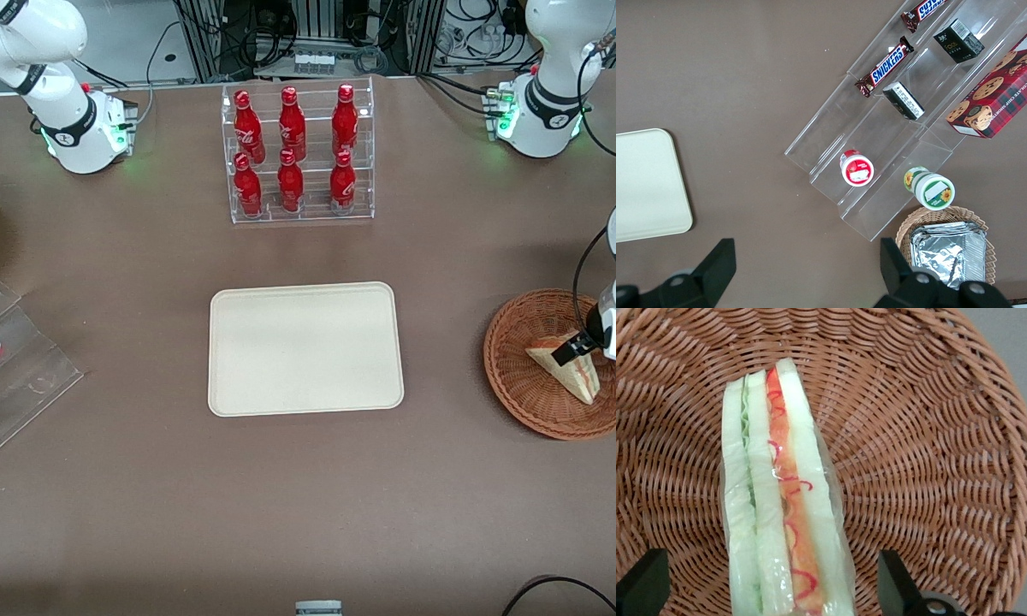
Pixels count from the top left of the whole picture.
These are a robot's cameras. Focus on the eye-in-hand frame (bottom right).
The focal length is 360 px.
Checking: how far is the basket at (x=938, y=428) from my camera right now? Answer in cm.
Close to 24.8 cm.
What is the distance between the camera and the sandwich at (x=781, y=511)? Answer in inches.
Around 6.0 in.
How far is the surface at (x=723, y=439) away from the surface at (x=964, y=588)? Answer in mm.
~180 mm
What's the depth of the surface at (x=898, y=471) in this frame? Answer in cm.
Its depth is about 24.8 cm.
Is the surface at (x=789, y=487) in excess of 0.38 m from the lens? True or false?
False
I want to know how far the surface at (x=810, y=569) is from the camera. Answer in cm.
14.3 cm or so.
